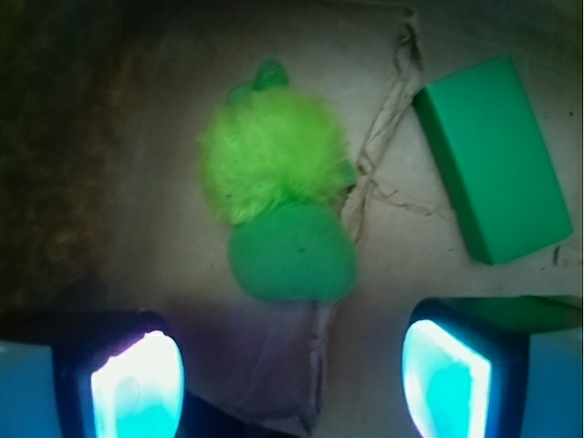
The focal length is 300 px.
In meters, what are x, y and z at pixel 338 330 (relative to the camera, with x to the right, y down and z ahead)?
(0.023, 0.040, 0.112)

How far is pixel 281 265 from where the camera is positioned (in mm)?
89

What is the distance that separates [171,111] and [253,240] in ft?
0.214

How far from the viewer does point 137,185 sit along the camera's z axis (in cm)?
11.8

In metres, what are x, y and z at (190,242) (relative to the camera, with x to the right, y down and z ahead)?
(-0.034, 0.007, 0.117)

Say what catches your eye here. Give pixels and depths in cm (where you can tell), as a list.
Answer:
- flat green block [492,154]
- green animal [278,213]: 8.9 cm

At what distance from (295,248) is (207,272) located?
0.143 ft

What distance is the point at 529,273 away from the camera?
103mm

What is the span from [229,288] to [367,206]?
6.0 centimetres

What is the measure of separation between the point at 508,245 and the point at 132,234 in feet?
0.442

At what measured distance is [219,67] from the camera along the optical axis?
0.376 ft

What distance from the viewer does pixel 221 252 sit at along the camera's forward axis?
11.5 cm

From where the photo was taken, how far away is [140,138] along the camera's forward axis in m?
0.117

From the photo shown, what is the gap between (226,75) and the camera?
114 mm

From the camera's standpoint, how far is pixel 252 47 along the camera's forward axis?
11.3 centimetres
